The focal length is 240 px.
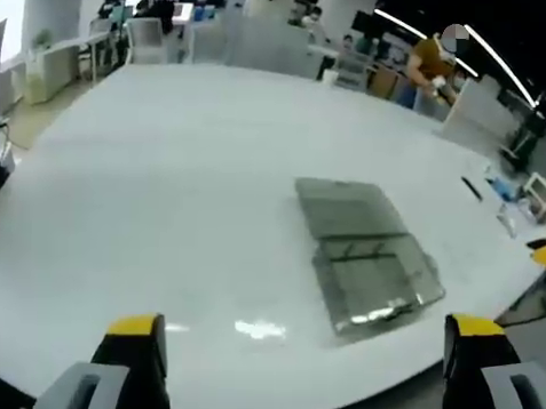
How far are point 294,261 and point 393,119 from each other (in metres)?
0.904

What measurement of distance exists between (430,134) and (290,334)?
1.152 metres

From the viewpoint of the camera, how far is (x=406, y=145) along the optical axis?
0.725m

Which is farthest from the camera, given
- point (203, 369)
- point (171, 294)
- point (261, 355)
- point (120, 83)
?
point (120, 83)

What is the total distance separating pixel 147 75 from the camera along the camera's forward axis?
0.761 m

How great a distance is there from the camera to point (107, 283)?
0.753 feet

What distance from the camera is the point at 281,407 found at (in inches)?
6.91

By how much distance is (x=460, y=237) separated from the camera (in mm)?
424

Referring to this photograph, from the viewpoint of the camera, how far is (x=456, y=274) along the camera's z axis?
1.115ft

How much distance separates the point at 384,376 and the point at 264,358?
0.142 m

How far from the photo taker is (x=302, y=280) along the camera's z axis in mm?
292

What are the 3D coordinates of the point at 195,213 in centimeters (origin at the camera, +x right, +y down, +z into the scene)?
(-11.2, 1.1, 33.7)

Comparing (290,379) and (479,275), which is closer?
(290,379)

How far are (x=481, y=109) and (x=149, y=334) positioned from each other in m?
1.541

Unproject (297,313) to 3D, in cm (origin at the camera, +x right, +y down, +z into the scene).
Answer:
(2.5, 12.5, 25.7)

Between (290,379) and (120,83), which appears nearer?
(290,379)

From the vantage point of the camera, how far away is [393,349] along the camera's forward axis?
0.234m

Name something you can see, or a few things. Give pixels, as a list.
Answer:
- clear fixture (365, 255)
